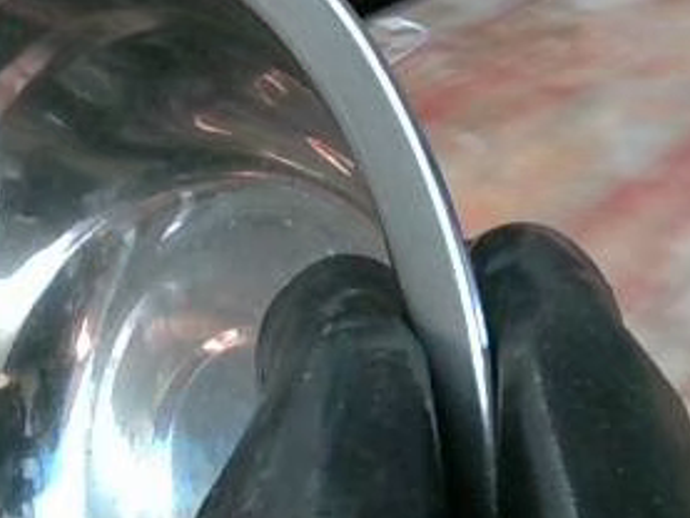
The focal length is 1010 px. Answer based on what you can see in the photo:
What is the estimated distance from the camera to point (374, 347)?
0.071 m

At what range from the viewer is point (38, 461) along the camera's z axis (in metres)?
0.159

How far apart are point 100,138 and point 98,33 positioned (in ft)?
0.062

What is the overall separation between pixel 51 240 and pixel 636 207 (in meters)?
0.279

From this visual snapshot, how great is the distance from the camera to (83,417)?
0.157 metres

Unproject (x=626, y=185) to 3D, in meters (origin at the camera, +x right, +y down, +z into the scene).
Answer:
(0.112, -0.029, 0.406)

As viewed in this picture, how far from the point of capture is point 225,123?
0.446 feet

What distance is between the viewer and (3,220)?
0.507ft

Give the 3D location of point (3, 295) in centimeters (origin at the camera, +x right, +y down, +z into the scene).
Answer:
(-5.3, 0.6, 15.8)

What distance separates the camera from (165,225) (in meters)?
0.149

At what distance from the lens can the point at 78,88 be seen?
5.58 inches

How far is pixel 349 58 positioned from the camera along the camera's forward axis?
0.275ft

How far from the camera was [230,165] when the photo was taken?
0.141m

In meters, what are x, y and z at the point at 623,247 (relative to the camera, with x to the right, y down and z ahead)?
(0.100, -0.003, 0.364)

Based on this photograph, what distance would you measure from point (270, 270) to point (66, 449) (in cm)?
4.8
